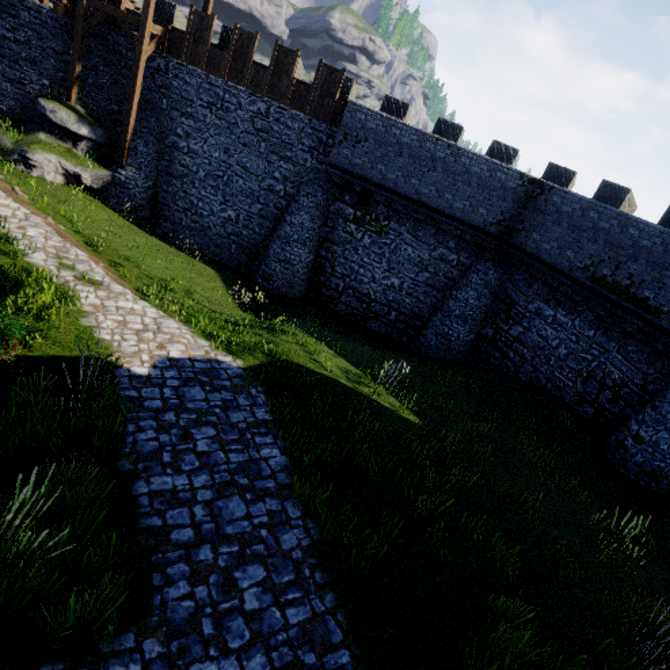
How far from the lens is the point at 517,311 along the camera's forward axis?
17215mm

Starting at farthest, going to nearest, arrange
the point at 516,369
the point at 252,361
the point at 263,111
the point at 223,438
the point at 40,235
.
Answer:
the point at 263,111, the point at 516,369, the point at 40,235, the point at 252,361, the point at 223,438

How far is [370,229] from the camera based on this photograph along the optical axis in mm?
19043

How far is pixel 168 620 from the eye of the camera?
5.57 metres

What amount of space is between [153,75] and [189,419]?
17.8 m

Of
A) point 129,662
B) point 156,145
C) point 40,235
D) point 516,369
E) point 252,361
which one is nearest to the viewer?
point 129,662

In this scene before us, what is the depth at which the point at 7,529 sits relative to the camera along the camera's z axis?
570cm

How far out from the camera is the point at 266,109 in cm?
1829

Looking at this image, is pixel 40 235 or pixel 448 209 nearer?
pixel 40 235

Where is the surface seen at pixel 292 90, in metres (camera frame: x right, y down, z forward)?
(-1.79, -10.37, 17.67)

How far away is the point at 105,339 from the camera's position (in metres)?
9.59

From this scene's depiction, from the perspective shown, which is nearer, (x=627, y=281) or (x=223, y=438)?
(x=223, y=438)

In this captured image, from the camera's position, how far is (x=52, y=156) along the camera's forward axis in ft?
61.3

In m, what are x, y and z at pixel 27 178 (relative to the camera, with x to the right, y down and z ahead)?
(-11.33, -5.87, 16.32)

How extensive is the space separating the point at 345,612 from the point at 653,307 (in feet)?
41.1

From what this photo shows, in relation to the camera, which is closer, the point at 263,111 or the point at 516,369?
the point at 516,369

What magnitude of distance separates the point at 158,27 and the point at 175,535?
785 inches

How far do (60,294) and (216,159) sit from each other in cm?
1181

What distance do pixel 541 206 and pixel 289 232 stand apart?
10.4 metres

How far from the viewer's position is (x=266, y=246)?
2032cm

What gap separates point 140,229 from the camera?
19.9 metres

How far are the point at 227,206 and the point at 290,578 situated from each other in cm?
1751

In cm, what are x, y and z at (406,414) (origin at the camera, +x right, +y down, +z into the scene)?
(191, 205, 1162)
